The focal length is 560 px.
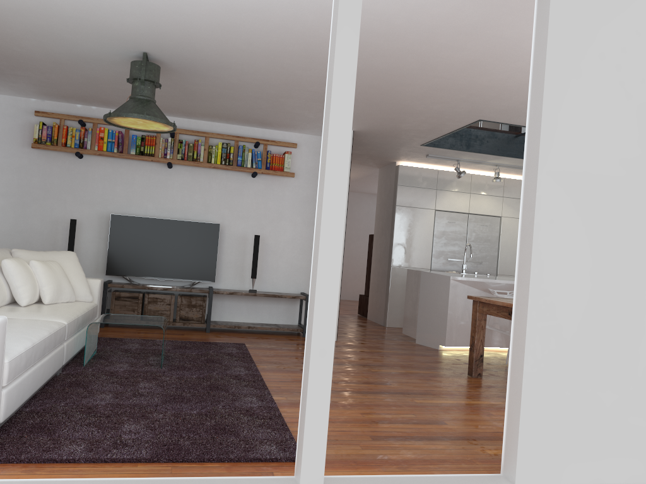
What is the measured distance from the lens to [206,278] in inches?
260

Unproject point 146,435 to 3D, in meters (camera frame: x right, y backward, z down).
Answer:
(-0.89, -2.82, 0.98)

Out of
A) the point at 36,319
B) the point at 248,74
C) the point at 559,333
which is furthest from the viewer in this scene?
the point at 248,74

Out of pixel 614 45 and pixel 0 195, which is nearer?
pixel 614 45

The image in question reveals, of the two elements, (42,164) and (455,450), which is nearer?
(455,450)

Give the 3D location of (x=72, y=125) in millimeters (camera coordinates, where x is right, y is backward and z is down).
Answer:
(-2889, -6463, -1352)

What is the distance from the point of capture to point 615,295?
90.3 inches

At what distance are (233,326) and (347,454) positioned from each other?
12.7ft

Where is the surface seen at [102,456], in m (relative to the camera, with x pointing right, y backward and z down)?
(-0.99, -2.51, 0.96)

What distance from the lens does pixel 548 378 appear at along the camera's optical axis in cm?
222

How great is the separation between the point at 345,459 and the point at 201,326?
3975 millimetres

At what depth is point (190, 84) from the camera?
529 cm

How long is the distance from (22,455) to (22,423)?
18.6 inches

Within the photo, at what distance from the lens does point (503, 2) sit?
3160mm

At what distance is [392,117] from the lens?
19.4 ft

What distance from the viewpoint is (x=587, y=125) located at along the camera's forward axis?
2264 mm

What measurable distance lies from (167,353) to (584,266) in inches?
146

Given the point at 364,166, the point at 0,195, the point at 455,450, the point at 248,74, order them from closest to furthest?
the point at 455,450 < the point at 248,74 < the point at 0,195 < the point at 364,166

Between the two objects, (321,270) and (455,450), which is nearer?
(321,270)

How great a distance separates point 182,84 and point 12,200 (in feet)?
8.51

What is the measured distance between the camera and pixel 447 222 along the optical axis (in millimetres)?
8582

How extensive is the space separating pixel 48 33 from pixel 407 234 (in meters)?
5.56

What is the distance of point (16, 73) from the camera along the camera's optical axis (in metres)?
5.39
